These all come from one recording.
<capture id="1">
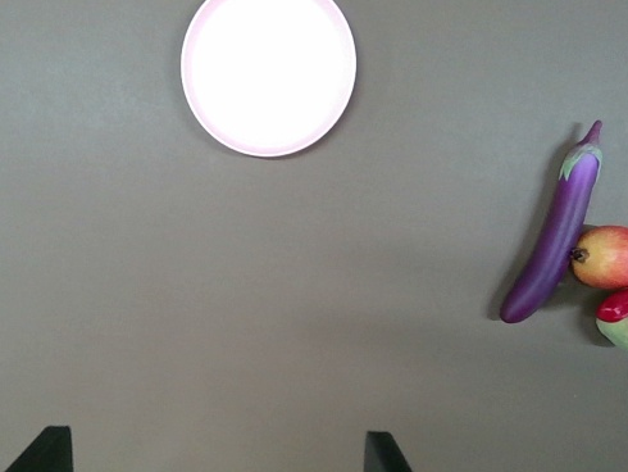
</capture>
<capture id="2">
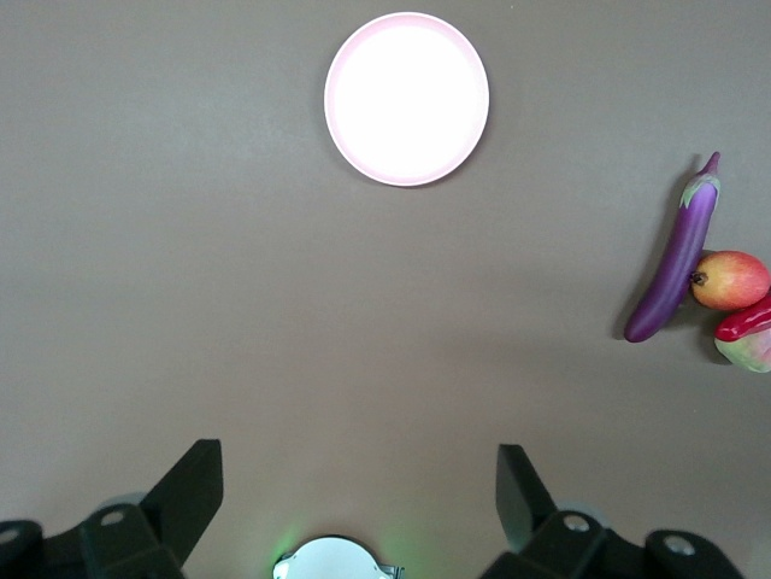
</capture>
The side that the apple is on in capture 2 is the right.
